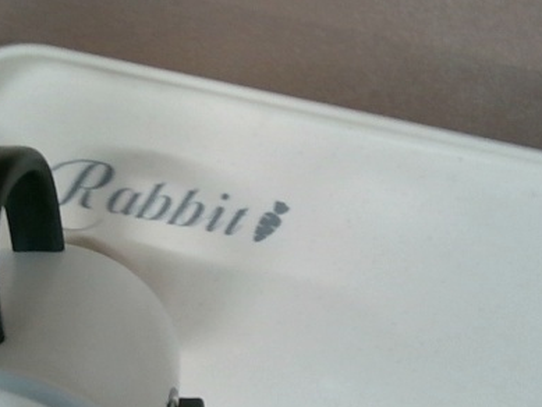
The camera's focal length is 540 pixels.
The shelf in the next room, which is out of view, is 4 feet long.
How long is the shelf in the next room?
4 feet
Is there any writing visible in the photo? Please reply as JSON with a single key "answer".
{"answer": "yes"}
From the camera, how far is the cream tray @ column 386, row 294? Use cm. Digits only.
20.0
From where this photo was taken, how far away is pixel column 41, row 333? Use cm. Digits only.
12.0
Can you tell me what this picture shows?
A white tray with grey lettering and a small printed picture lies on a brownish surface, with a rounded white object and a black curved handle at the left.
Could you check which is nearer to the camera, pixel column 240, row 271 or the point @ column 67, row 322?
point @ column 67, row 322
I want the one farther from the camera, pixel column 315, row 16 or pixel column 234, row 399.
pixel column 234, row 399
